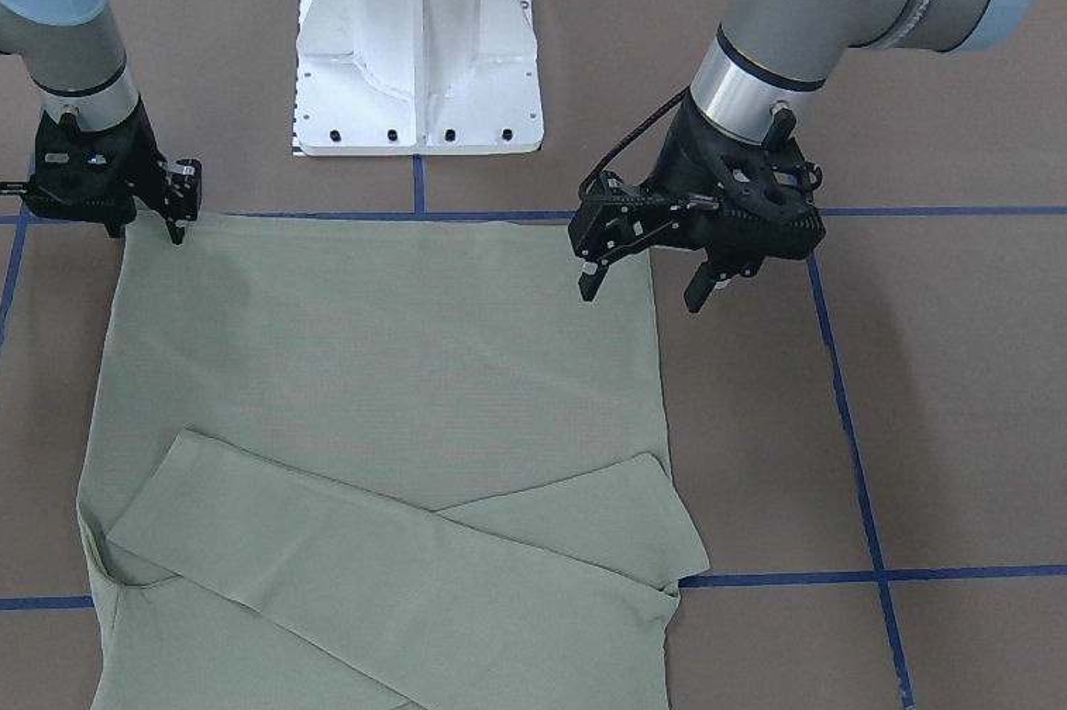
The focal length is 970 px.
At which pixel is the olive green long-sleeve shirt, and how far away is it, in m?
(388, 561), 0.831 m
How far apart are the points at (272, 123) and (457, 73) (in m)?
0.204
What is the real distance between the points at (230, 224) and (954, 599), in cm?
76.6
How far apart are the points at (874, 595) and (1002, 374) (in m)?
0.284
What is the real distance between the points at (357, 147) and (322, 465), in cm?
36.3
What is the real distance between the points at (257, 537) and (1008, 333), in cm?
75.4
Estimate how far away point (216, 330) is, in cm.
92.8
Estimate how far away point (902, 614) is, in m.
0.845
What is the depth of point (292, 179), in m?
1.015
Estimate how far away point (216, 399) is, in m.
0.890
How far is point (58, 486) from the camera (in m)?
0.856
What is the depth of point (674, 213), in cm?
68.7
